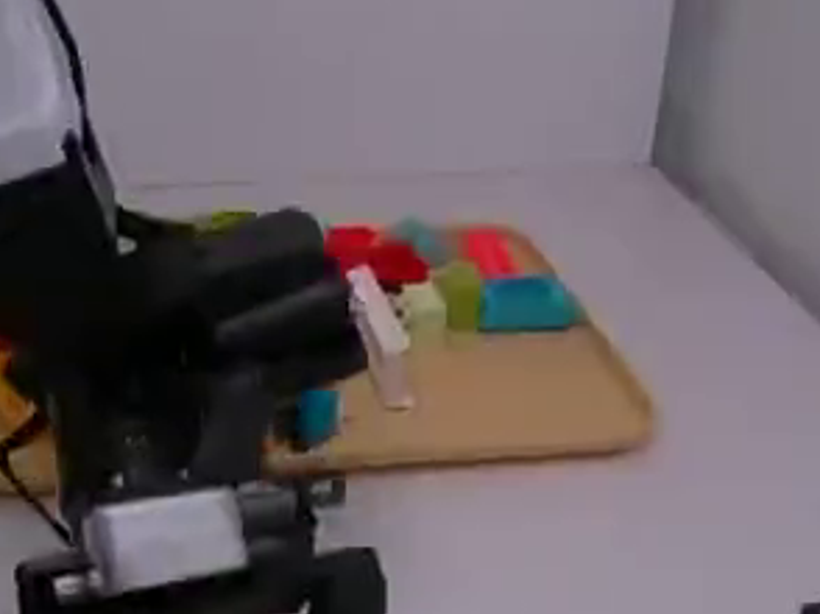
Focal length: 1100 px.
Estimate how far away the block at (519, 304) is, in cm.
68.2
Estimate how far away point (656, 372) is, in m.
0.64
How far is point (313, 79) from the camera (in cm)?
87.6
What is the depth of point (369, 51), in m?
0.87
